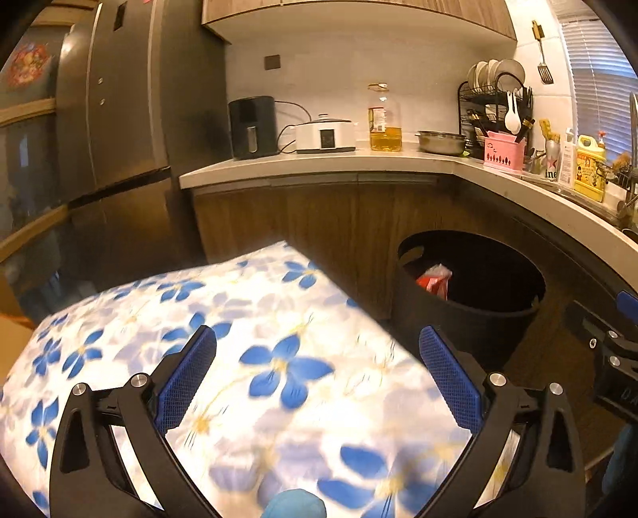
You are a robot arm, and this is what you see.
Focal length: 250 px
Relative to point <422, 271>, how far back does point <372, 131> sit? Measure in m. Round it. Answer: 0.61
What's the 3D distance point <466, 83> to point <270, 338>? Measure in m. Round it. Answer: 1.53
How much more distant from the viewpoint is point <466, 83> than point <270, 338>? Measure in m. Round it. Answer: 0.63
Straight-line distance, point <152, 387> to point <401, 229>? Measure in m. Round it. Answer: 0.88
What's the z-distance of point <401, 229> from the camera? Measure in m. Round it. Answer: 0.85
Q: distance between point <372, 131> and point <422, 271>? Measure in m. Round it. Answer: 0.86
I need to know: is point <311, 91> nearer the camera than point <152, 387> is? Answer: no
